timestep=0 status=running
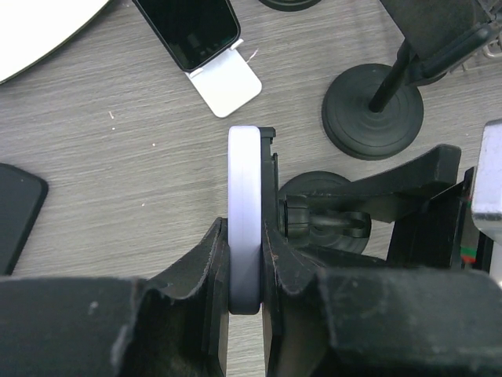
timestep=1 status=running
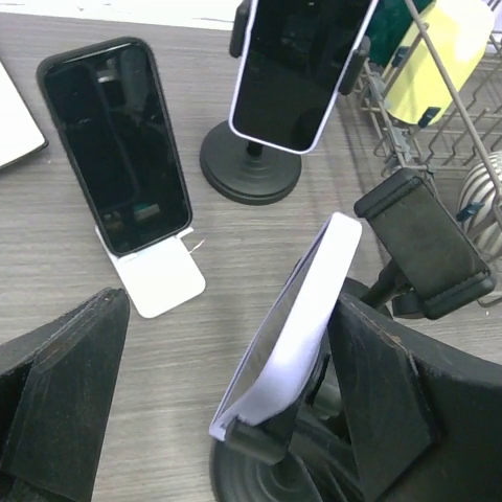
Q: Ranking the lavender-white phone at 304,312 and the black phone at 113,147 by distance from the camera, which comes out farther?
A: the black phone
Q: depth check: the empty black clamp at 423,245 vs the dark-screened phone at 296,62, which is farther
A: the dark-screened phone
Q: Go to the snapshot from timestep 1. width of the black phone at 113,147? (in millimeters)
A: roughly 73 millimetres
